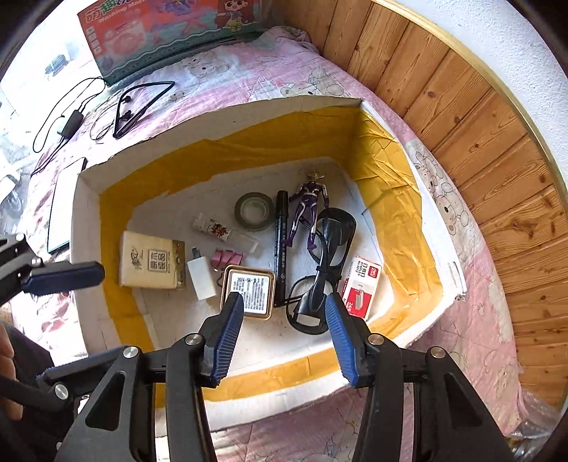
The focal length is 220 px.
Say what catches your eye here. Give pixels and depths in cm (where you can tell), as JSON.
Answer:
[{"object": "cream tissue pack", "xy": [153, 265], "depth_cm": 17.9}, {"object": "wood-panelled wall", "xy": [479, 142]}, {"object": "red-and-white staple box", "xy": [360, 284], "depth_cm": 22.9}, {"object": "black marker", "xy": [280, 242], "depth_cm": 24.0}, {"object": "small printed tube", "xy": [224, 231], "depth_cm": 23.9}, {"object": "white charger plug", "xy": [201, 279], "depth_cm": 20.9}]

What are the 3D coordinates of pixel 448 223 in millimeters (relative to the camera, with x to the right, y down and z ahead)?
(251, -34, 260)

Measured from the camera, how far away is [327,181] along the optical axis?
0.267 metres

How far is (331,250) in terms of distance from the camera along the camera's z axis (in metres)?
0.231

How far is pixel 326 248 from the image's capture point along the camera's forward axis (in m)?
0.233

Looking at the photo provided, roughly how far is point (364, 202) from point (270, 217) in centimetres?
11.6

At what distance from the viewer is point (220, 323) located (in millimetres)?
84

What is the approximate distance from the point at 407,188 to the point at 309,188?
0.376 ft

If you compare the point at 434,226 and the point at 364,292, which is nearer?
the point at 434,226

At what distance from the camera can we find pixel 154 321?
0.696 feet

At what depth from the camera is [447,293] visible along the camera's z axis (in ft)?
0.489

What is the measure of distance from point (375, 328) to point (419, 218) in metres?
0.124

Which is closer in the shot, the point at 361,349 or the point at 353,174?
the point at 361,349

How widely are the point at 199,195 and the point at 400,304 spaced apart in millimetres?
268

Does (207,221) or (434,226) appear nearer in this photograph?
(434,226)

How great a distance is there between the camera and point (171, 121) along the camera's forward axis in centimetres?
28.9

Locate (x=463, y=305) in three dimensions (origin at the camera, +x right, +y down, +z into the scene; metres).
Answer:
(0.272, 0.090, 0.235)

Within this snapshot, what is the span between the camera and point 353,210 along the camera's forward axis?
0.864 feet
